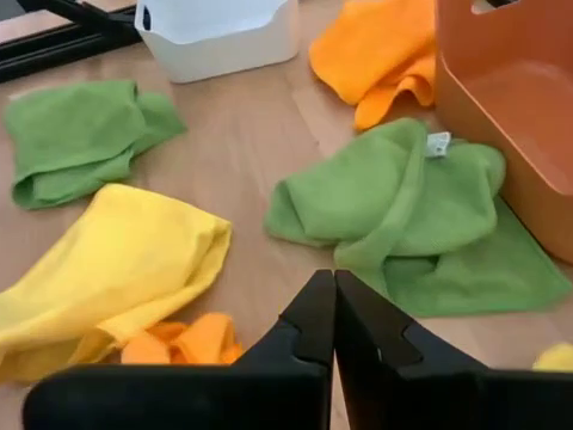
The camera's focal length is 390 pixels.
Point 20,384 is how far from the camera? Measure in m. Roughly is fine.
0.32

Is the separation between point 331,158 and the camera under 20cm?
no

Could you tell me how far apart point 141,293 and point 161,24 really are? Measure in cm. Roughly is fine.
39

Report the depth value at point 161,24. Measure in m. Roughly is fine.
0.53

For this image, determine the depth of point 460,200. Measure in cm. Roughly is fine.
30

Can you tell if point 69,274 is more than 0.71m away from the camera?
no

